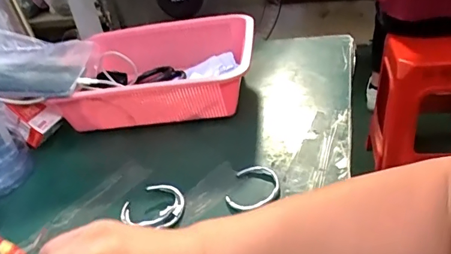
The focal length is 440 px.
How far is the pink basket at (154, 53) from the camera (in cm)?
66.7
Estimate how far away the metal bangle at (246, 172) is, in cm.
49.3
